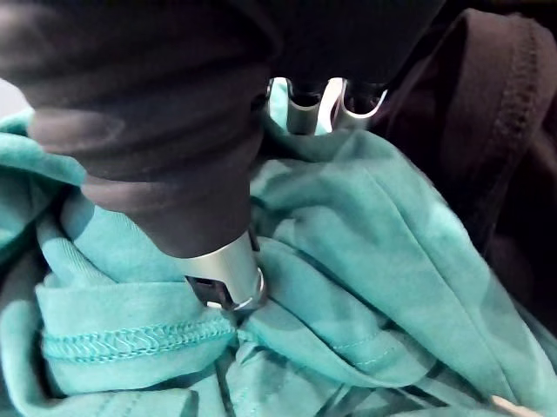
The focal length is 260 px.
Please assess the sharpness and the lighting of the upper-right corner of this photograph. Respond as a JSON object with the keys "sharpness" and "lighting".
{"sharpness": "somewhat soft", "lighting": "dim"}

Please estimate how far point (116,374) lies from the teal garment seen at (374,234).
Around 0.094 m.

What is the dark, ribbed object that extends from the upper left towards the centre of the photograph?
Part of the robotic gripper

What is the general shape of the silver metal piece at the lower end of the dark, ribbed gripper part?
Roughly cylindrical

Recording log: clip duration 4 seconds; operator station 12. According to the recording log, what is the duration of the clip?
The clip has a duration of 4 seconds.

